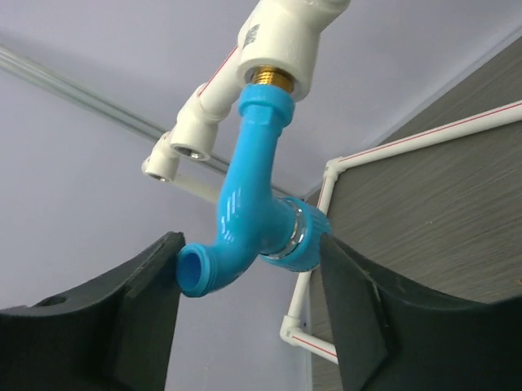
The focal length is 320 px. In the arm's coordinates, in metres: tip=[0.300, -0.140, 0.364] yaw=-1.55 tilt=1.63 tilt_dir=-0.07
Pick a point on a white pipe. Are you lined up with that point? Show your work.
White pipe: pixel (506, 114)
Where the gripper would land, going straight down: (254, 236)
Offset right in the image ~ 0.106 m
Offset up in the image ~ 0.284 m
Image right, in the arm's axes = (cos(yaw), sin(yaw)) = (cos(-1.55), sin(-1.55)) = (0.021, -1.000)
Image up, in the arm's axes = (-sin(yaw), cos(yaw)) = (1.000, 0.021)
Move = offset right * image right + offset up * image up = 0.106 * (0.021, -1.000) + 0.284 * (1.000, 0.021) = (0.286, -0.100) m
Goal = tip + move = (0.300, -0.140) + (0.286, -0.100) = (0.586, -0.240) m
Length of the move = sqrt(0.286**2 + (-0.100)**2) = 0.303 m
Lined up (within 0.02 m)? 0.303 >= 0.02, so no
